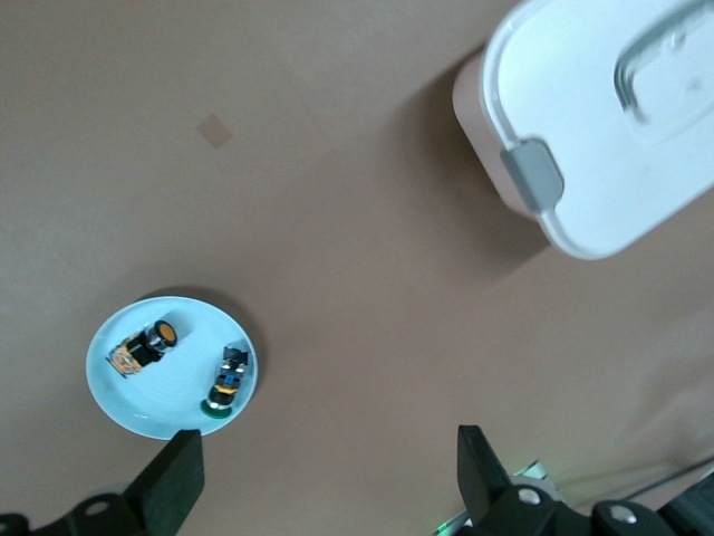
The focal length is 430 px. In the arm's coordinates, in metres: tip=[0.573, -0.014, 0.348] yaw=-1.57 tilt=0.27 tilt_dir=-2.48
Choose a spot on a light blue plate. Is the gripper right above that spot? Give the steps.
Light blue plate: at (154, 402)
Spot straight below the gripper: (298, 237)
Gap right in the picture ≈ -0.185 m
Gap up in the picture ≈ -0.192 m
Picture right, in the arm's axes = (cos(yaw), sin(yaw)) = (cos(-1.57), sin(-1.57)) = (0.001, -1.000)
Picture up, in the arm's axes = (-sin(yaw), cos(yaw)) = (1.000, 0.001)
Move = gap right × picture right + gap up × picture up = -0.185 × (0.001, -1.000) + (-0.192) × (1.000, 0.001) = (-0.192, 0.185) m
Goal = tip + move = (0.573, -0.014) + (-0.192, 0.185) = (0.381, 0.171) m
Length of the move = √((-0.192)² + 0.185²) = 0.267 m
Lined up (within 0.02 m)? 0.267 ≥ 0.02, so no
